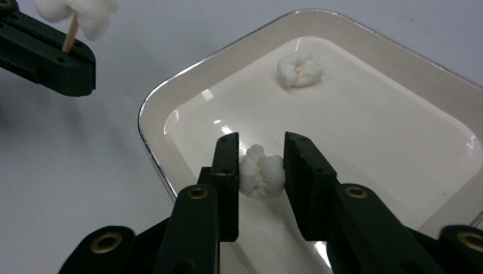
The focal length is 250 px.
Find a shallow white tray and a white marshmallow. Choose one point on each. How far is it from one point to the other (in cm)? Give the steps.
Shallow white tray: at (387, 115), depth: about 13.7 cm
White marshmallow: at (299, 67), depth: about 14.9 cm
Difference in the image plane: about 5.6 cm
Depth difference = 14.9 - 13.7 = 1.2 cm
Total distance = sqrt(difference in the image plane^2 + depth difference^2) = sqrt(5.6^2 + 1.2^2) = 5.7 cm
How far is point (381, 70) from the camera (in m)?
0.153
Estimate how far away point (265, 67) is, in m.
0.172
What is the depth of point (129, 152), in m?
0.150
